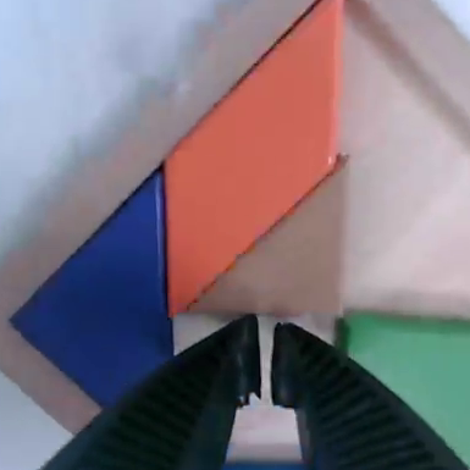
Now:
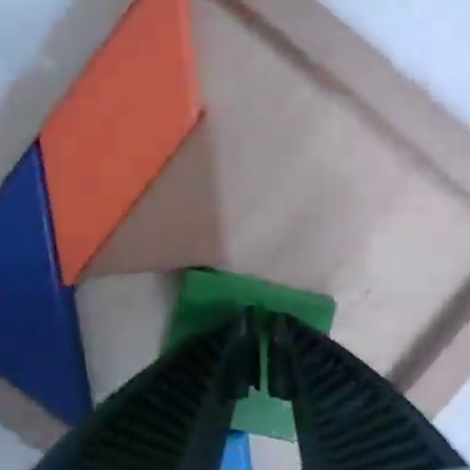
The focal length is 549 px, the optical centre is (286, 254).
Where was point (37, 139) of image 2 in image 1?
[161, 166]
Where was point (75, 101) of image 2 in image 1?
[208, 130]
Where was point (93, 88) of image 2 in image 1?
[230, 118]
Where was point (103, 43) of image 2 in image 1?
[246, 70]
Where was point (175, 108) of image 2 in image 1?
[314, 149]
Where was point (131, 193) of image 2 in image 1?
[253, 232]
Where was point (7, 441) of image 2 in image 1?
hidden
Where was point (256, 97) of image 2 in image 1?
[399, 145]
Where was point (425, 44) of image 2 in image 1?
out of view
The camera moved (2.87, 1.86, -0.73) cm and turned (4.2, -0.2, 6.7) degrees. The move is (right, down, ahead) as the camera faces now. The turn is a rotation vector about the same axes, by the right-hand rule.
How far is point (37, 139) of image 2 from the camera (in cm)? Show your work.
Match in image 1: (161, 166)
Lens distortion: small
With the camera's turn undone = (161, 166) rotated by (-4.2, 0.2, -6.7) degrees = (157, 222)
Shift in x = 157 - 37 = 120 px
Pixels from centre = 157 - 286 = -129 px
Depth = (focal length * move right - pixels from centre * move ahead) / shift = (549 * 2.87 - (-129) * (-0.73)) / 120 = (1575.63 - 94.17) / 120 = 1481.46 / 120 = 12.3 cm
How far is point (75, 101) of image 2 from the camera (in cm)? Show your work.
Match in image 1: (208, 130)
Lens distortion: small
With the camera's turn undone = (208, 130) rotated by (-4.2, 0.2, -6.7) degrees = (200, 181)
Shift in x = 200 - 75 = 125 px
Pixels from centre = 200 - 286 = -86 px
Depth = (focal length * move right - pixels from centre * move ahead) / shift = (549 * 2.87 - (-86) * (-0.73)) / 125 = (1575.63 - 62.78) / 125 = 1512.85 / 125 = 12.1 cm
